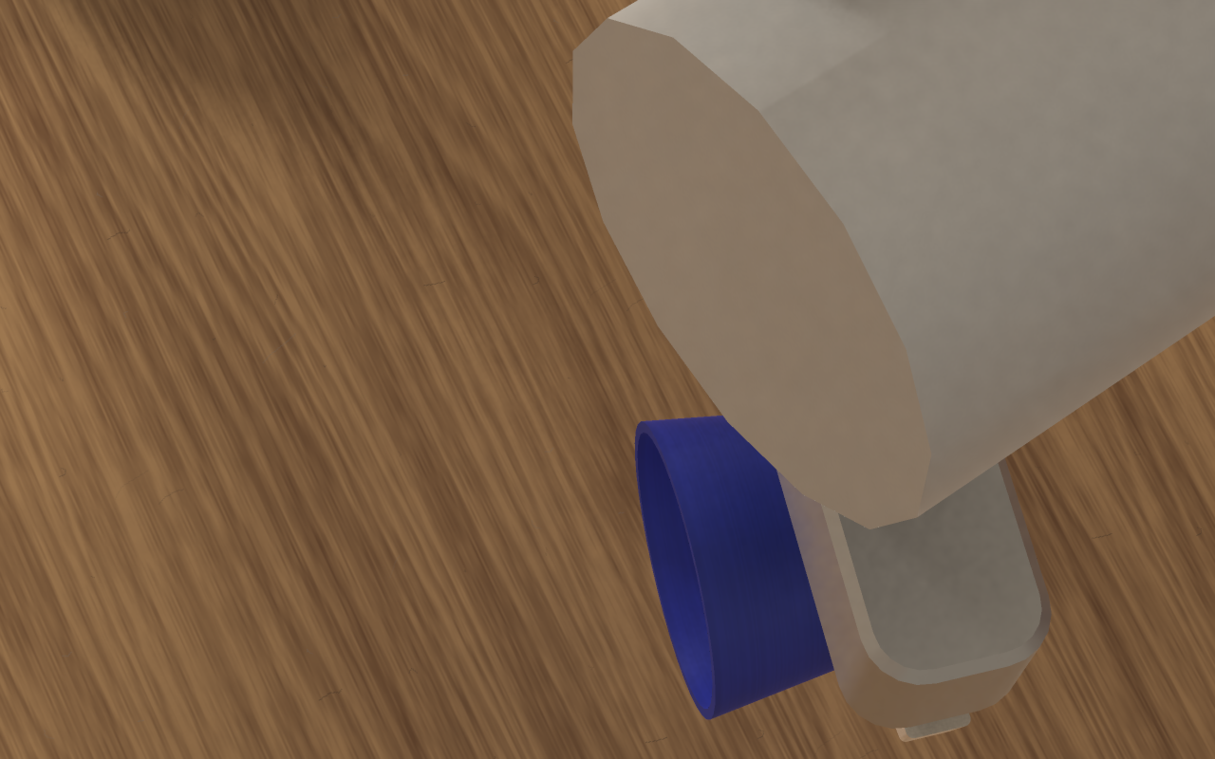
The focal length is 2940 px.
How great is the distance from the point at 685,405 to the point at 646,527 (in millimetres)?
105

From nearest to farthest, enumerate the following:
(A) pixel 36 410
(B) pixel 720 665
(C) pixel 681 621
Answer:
1. (B) pixel 720 665
2. (C) pixel 681 621
3. (A) pixel 36 410

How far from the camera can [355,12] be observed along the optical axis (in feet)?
3.144

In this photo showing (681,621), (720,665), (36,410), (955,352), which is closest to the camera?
(955,352)

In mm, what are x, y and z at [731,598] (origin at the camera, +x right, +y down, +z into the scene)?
(32, 56, 759)

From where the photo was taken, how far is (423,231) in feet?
3.076

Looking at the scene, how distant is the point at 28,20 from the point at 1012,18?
50.1 centimetres

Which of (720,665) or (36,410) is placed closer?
(720,665)

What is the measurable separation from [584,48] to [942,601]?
185 millimetres

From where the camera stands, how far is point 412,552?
90.4cm

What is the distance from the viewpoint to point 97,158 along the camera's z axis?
92.9 cm

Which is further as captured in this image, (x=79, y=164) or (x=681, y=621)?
(x=79, y=164)

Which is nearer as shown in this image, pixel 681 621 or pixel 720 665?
pixel 720 665

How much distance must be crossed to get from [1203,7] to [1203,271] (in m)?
0.049

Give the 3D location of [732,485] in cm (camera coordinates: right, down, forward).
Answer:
(3.3, 2.8, 76.6)

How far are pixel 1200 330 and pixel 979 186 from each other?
48.2 cm

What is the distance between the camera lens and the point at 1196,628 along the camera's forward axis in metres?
0.934

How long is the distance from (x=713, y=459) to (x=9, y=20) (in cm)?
30.8

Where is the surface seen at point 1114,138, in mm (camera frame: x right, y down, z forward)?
(89, -42, 514)

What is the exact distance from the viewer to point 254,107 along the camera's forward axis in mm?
943

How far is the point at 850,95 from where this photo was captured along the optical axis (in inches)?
19.80

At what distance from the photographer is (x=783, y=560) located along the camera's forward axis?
763mm

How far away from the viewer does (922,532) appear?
26.77 inches
